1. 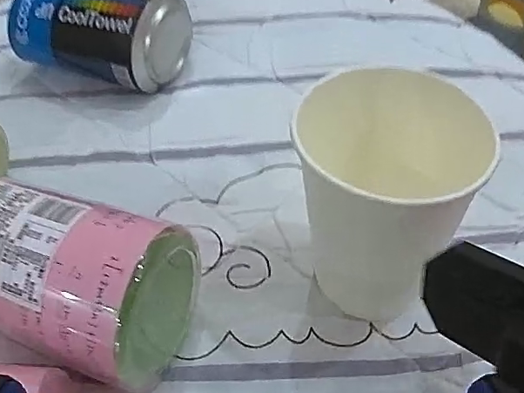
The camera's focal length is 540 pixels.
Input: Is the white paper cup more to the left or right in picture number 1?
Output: Right
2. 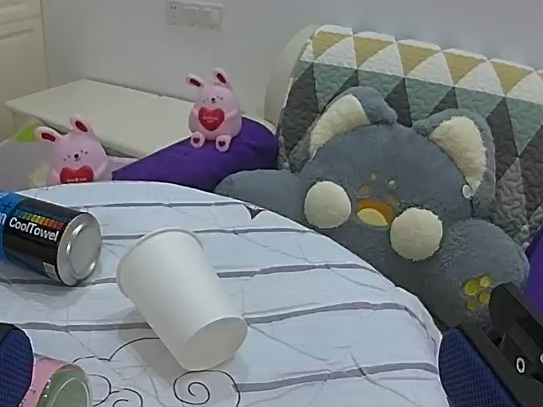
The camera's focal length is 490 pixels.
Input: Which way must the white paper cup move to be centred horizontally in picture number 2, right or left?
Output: Right
